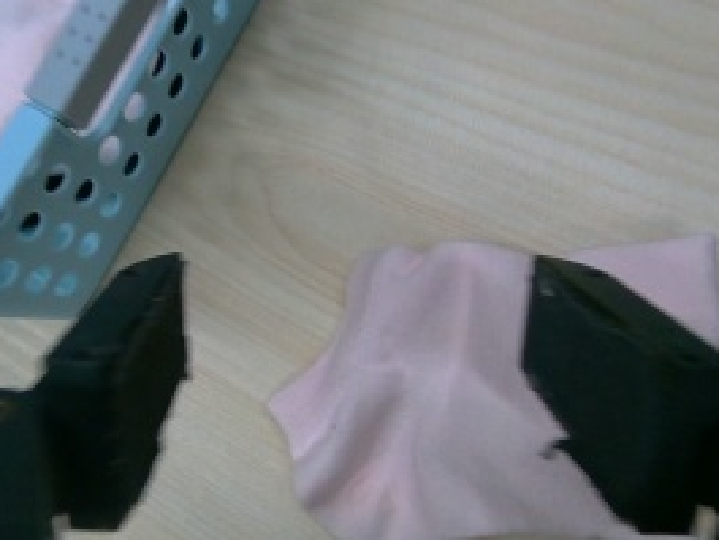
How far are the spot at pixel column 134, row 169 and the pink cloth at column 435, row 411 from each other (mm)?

around 125 millimetres

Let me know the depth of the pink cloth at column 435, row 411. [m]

around 0.187 metres

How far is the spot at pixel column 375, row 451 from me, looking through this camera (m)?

around 0.187 metres

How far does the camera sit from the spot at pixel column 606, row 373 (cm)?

around 8.1 centimetres

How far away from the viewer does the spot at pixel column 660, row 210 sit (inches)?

around 7.4 inches

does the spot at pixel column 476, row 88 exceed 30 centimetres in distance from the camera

nope

